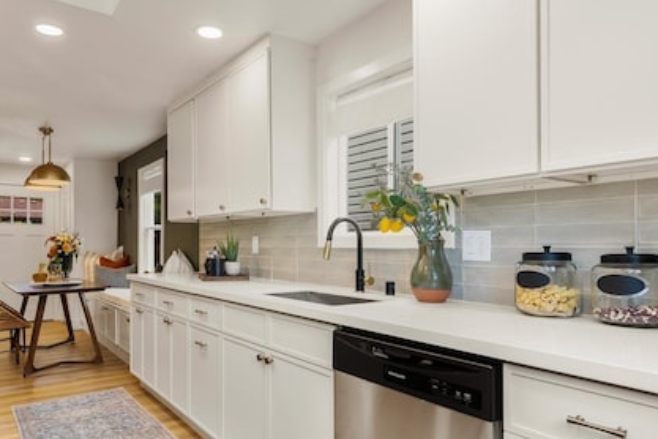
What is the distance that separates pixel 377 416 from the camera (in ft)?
4.83

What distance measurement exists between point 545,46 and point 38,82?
3.44m

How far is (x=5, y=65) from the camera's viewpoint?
3.10 metres

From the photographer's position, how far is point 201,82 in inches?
136

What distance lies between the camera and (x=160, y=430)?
108 inches

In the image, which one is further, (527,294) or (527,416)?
(527,294)

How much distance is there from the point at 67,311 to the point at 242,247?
2.53 m

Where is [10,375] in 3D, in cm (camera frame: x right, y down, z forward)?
(-278, 135, 386)

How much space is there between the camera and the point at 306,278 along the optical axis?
290 cm

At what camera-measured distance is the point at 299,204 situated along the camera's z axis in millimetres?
2802

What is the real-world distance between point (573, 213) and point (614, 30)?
0.59 metres

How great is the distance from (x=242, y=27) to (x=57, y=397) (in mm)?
2899

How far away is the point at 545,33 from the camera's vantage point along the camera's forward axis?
1496 millimetres

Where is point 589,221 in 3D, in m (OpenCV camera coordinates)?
(0.85, 0.01, 1.66)

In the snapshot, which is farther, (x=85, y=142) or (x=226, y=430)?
(x=85, y=142)

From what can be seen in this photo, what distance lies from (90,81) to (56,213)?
4.38 meters

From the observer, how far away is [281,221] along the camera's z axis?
3.14 metres

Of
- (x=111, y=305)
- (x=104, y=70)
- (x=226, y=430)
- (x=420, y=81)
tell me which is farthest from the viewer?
(x=111, y=305)

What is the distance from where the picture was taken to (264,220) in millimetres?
3309

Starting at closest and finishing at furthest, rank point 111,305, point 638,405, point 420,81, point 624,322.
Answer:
1. point 638,405
2. point 624,322
3. point 420,81
4. point 111,305

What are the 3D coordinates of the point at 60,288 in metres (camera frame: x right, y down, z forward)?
(-2.52, 0.65, 4.25)

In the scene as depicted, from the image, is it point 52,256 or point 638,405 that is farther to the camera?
point 52,256

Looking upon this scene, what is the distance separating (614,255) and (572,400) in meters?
0.59
